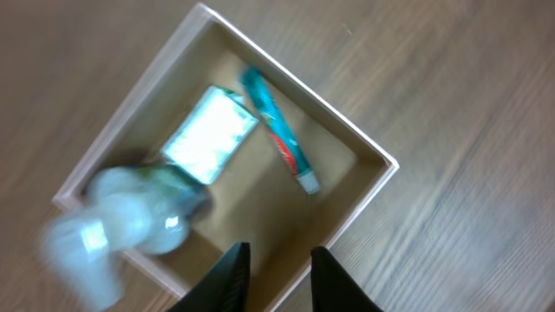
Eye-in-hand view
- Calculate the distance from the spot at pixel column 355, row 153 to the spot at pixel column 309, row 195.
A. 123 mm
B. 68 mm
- B
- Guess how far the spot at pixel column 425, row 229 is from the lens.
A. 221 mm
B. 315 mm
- B
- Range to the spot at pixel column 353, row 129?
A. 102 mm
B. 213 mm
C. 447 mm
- B
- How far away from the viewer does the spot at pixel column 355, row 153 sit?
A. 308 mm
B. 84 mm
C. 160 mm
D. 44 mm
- A
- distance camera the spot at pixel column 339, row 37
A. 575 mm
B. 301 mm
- B
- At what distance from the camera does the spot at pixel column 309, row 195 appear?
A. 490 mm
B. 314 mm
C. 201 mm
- B
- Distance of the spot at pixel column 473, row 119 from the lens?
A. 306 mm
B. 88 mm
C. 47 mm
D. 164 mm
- A
